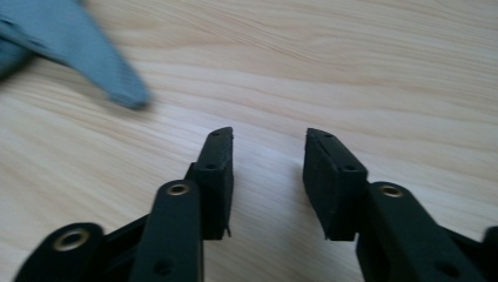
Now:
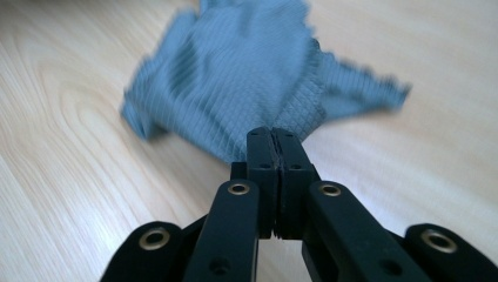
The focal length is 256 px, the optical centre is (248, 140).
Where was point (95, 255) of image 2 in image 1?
out of view
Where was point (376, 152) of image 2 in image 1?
[189, 68]
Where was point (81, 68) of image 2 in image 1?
out of view
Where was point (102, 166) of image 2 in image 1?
out of view
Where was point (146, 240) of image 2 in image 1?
on the gripper
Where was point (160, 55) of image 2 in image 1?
out of view
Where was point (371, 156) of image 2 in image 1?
[184, 73]
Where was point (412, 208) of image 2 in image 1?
[224, 102]
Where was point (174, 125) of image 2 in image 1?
out of view
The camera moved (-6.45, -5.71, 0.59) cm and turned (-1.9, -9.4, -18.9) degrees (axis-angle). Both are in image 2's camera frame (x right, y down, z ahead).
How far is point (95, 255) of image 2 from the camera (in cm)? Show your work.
Match in image 1: out of view, so can't triangulate
Depth: about 11.6 cm
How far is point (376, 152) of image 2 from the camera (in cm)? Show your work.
Match in image 1: (189, 68)
Lens distortion: small
With the camera's turn undone = (189, 68) rotated by (1.9, 9.4, 18.9) degrees = (258, 52)
Shift in x = 258 - 376 = -118 px
Pixels from centre = 258 - 248 = 10 px
Depth = (focal length * move right - pixels from centre * move ahead) / shift = (256 * (-6.45) - 10 * 0.59) / (-118) = (-1651.2 - 5.9) / (-118) = -1657.1 / (-118) = 14.0 cm
